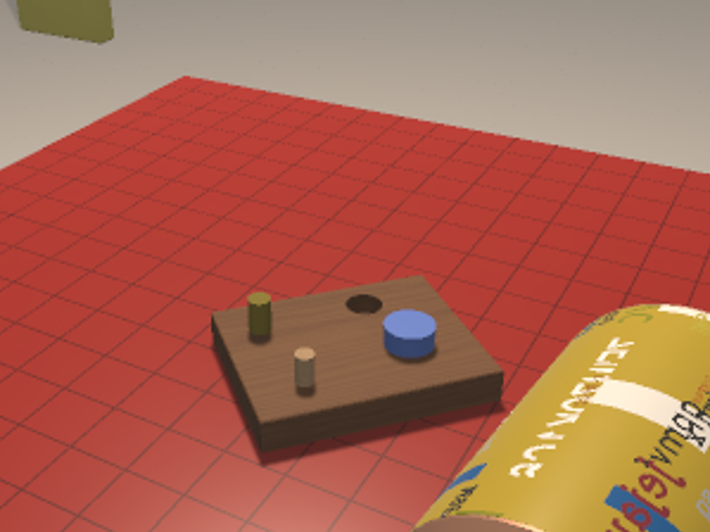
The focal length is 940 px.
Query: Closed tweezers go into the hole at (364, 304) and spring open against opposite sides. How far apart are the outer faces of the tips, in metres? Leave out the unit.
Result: 0.015
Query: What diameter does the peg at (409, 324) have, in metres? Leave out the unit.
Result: 0.019
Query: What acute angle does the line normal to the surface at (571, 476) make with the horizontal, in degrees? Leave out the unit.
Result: 83
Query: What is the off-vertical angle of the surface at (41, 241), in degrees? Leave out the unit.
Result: 90
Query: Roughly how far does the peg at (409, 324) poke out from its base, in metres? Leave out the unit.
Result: 0.008
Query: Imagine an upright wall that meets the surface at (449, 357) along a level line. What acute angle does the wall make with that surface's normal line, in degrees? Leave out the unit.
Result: 0
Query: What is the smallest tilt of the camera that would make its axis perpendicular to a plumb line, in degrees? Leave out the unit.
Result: 30
